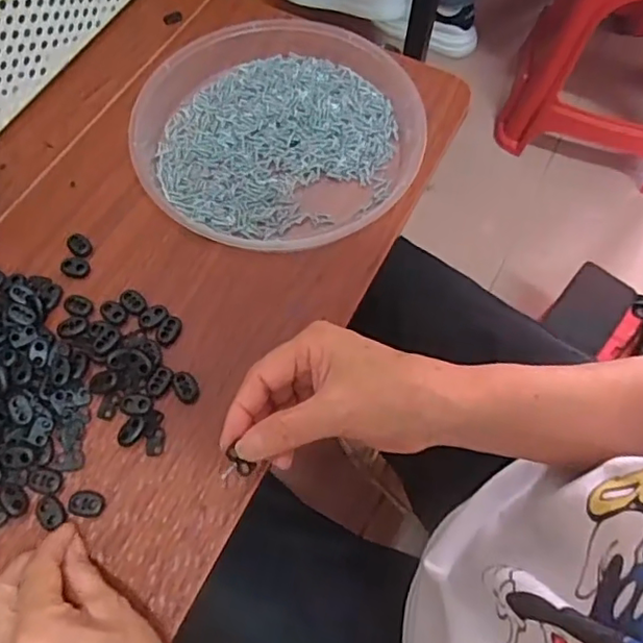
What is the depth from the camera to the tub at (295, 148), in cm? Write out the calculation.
Opposite edges: (128, 133), (426, 133)
Real span across the line of sight: about 25.0 cm
Apparent span = 426 - 128 = 298 px
Focal length: about 610 px
Depth = focal length * real span / apparent span = 610 * 25.0 / 298 = 51.2 cm
